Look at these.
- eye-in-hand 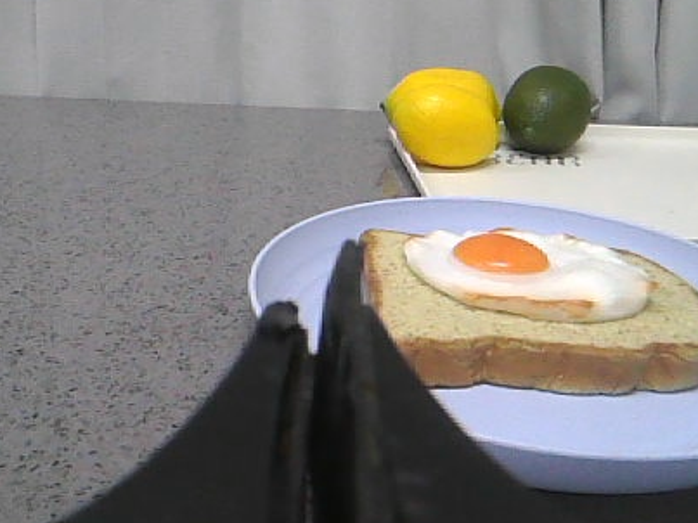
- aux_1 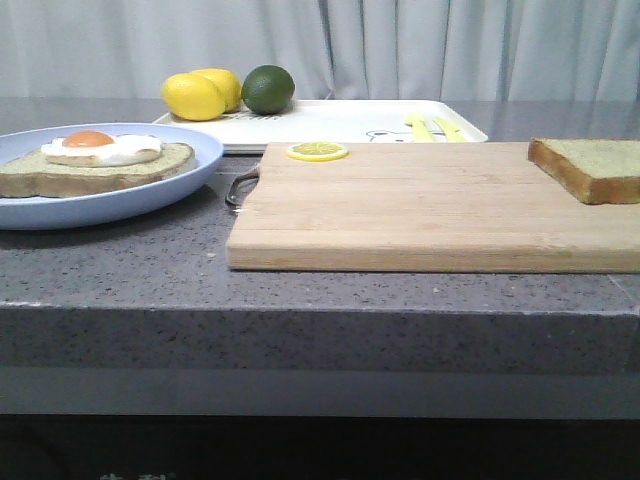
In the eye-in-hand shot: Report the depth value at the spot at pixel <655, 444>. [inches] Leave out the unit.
12.0

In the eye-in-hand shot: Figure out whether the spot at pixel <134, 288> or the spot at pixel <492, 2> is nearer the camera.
spot at pixel <134, 288>

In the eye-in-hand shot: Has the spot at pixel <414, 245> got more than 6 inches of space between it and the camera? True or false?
True

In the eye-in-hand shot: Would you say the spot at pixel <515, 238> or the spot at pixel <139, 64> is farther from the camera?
spot at pixel <139, 64>

